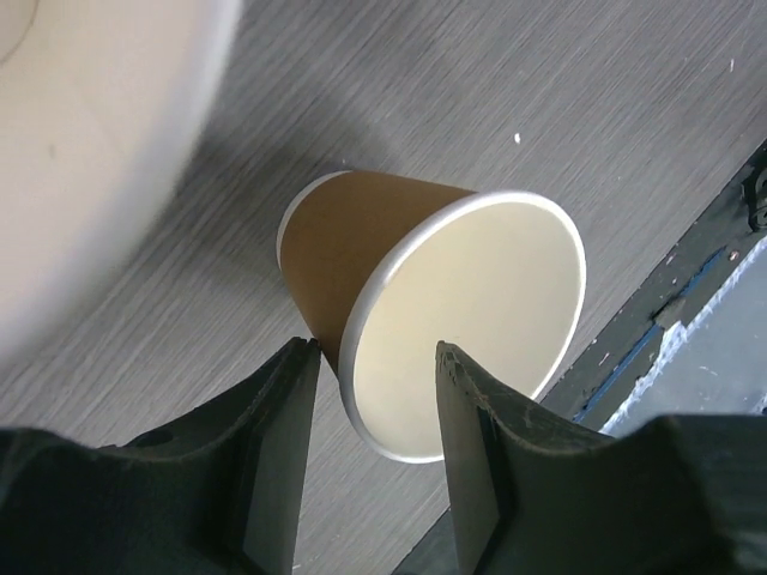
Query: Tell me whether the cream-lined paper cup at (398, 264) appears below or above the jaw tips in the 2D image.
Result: Above.
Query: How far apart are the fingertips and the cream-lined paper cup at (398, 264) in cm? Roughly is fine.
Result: 5 cm.
